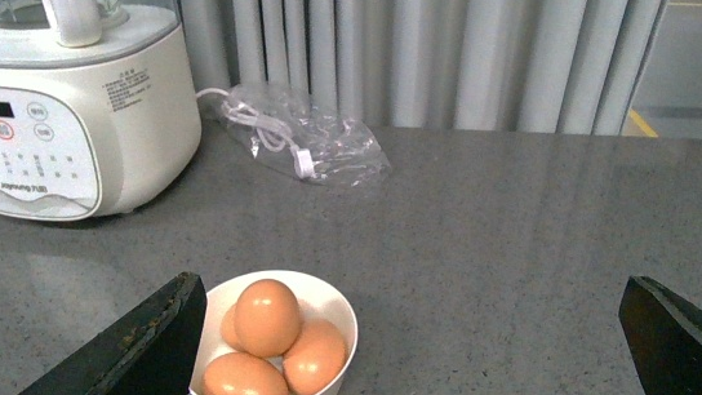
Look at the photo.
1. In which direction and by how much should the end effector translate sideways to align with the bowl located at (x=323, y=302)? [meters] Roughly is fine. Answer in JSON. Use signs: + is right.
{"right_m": -0.04}
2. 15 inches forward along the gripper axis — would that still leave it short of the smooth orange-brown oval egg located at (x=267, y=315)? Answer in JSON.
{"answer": false}
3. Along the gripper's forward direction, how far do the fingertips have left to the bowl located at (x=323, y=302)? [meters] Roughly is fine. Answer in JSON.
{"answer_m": 0.21}
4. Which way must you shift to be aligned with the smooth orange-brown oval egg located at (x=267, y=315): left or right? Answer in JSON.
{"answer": "left"}
